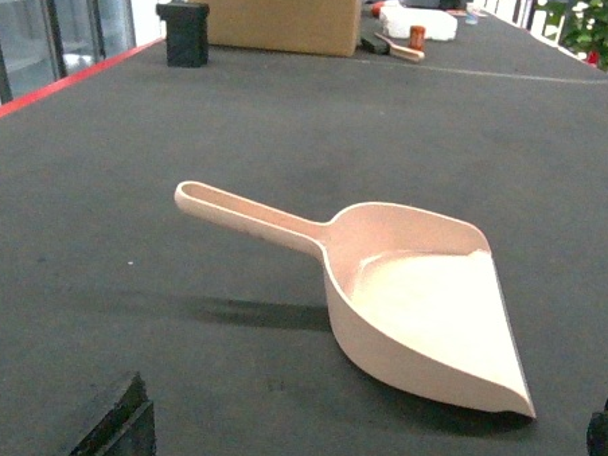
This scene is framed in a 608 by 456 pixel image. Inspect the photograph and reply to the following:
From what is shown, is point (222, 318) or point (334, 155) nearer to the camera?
point (222, 318)

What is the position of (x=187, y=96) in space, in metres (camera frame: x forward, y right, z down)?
(1.173, -0.241, -0.275)

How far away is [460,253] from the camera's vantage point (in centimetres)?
55.4

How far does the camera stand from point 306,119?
1045mm

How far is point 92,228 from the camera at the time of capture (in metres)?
0.612

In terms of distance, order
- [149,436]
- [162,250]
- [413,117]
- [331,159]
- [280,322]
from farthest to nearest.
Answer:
1. [413,117]
2. [331,159]
3. [162,250]
4. [280,322]
5. [149,436]

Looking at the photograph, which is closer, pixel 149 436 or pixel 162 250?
pixel 149 436

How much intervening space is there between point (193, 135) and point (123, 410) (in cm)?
88.8

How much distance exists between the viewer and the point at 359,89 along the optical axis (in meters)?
1.258

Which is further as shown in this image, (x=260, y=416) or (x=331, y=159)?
(x=331, y=159)

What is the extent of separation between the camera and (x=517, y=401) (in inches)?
13.65

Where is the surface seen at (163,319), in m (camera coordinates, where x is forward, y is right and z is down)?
(0.454, -0.116, 0.077)

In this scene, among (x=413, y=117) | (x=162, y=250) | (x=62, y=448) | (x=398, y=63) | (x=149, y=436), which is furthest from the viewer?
(x=398, y=63)

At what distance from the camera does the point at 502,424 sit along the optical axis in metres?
0.349

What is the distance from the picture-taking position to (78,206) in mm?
664

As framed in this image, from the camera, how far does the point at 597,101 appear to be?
1175 mm

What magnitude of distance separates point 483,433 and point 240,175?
20.41 inches

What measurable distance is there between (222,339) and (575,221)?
0.456 metres

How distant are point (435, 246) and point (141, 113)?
0.703 metres

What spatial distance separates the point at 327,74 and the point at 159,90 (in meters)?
0.428

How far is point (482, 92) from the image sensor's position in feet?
4.130

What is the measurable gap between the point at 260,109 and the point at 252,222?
2.348 feet

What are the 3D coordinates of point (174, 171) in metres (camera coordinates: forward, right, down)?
(0.785, -0.182, -0.079)
